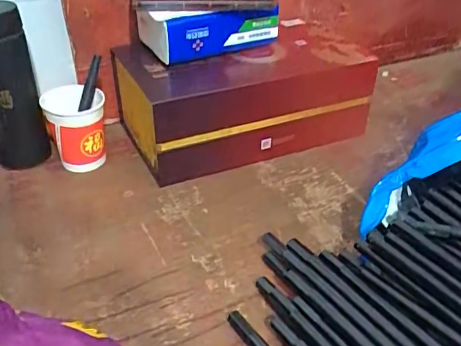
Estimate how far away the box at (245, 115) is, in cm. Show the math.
Edges: (119, 114), (375, 80)
Real size ~ 34.2 cm
Apparent size = sqrt((375 - 119)**2 + (114 - 80)**2) = 258 px
Focal length ~ 480 px
Depth = focal length * real size / apparent size = 480 * 34.2 / 258 = 63.6 cm
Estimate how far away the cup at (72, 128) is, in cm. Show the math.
Edges: (74, 84), (74, 172)
Real size ~ 10.5 cm
Apparent size = 172 - 84 = 88 px
Depth = focal length * real size / apparent size = 480 * 10.5 / 88 = 57.3 cm
